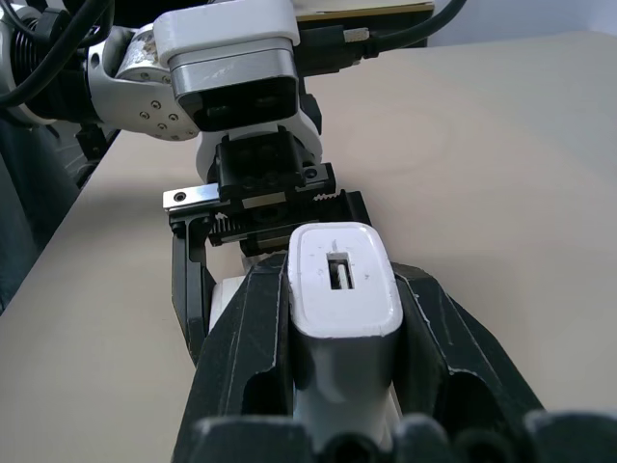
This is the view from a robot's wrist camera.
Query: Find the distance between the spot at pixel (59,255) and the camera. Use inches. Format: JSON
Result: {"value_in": 9.9}
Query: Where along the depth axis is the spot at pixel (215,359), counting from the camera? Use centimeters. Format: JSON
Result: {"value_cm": 6.0}
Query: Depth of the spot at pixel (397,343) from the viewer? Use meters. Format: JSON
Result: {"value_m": 0.073}
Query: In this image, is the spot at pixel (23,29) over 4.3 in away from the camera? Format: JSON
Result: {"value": true}
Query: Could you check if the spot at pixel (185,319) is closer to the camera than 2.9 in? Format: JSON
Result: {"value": false}
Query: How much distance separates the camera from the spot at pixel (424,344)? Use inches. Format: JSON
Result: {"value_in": 2.5}
